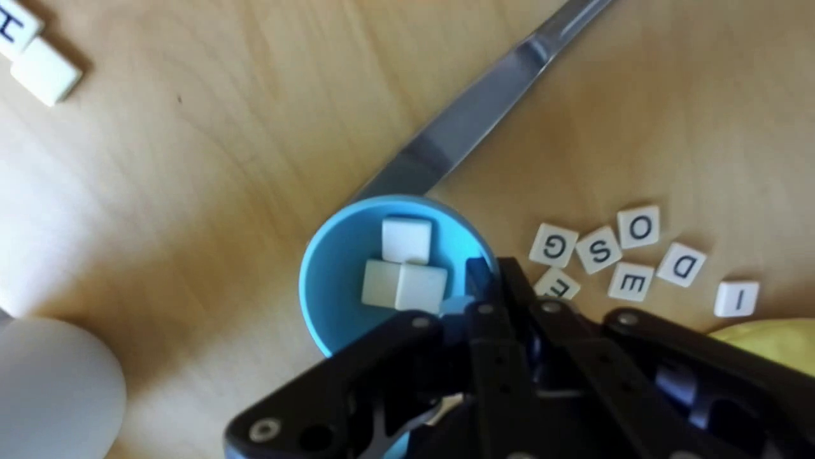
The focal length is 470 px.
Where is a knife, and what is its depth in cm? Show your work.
Pixel: (458, 131)
Opposite edges: (469, 87), (499, 120)
Apparent span = √((499 - 469)² + (120 - 87)²) = 45 px
Physical span ≈ 1.9 cm
Distance = focal length · physical span / apparent span = 470 · 1.9 / 45 = 19.8 cm
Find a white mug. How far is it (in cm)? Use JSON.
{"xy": [56, 388], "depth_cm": 18.6}
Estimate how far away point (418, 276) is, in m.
0.186
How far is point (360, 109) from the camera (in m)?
0.201
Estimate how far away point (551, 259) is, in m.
0.225
